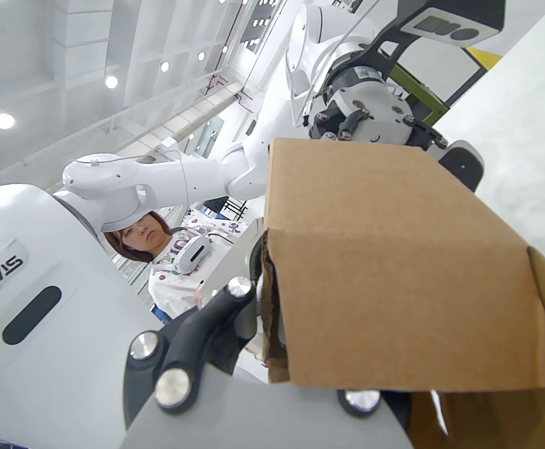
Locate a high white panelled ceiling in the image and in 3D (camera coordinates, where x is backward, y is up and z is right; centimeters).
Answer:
(55, 29), at (-345.0, 296.9, -332.5)

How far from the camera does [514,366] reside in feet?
0.188

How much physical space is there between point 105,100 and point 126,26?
1.344 metres

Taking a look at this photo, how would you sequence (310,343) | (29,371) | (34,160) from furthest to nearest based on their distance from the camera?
(34,160)
(29,371)
(310,343)

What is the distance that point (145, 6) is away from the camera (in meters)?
3.917

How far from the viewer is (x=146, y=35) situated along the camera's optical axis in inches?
168.99

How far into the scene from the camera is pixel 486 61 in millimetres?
1147

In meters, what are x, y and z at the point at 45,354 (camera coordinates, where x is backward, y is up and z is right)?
(-0.270, -0.145, -0.252)

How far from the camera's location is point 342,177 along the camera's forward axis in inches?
4.06

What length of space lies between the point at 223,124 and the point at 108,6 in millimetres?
2982

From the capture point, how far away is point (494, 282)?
0.067m

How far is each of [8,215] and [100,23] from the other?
17.780ft

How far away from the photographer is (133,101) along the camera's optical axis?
4967mm

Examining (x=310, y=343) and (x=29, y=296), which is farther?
(x=29, y=296)

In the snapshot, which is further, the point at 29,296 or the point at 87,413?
the point at 87,413

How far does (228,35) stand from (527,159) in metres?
7.332

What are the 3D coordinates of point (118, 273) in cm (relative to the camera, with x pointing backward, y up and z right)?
(-37.8, -7.3, -23.2)

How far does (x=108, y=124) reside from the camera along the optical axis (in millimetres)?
4754
